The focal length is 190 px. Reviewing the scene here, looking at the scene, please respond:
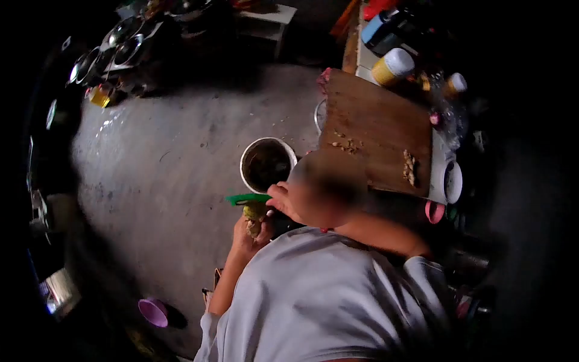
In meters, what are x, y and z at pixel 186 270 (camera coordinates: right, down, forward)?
(-0.979, 0.712, 1.196)

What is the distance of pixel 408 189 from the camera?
592 millimetres

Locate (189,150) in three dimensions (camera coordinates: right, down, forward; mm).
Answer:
(-879, -266, 1202)

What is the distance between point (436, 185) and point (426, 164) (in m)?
0.124

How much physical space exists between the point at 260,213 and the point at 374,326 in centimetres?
28.1

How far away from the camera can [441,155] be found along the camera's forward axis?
0.671 meters

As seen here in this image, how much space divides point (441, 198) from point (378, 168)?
429 millimetres

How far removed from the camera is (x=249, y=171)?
1219mm

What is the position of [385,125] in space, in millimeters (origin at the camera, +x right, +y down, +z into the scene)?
(286, -212, 583)

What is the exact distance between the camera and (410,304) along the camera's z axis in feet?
0.569

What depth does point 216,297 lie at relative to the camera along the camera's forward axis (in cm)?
31.7

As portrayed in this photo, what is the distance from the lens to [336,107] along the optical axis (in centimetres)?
51.7

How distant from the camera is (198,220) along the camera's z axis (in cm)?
124.0

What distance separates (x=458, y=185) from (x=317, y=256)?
837 mm

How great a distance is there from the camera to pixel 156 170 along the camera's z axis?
1.111 m

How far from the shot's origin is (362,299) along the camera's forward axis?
188mm
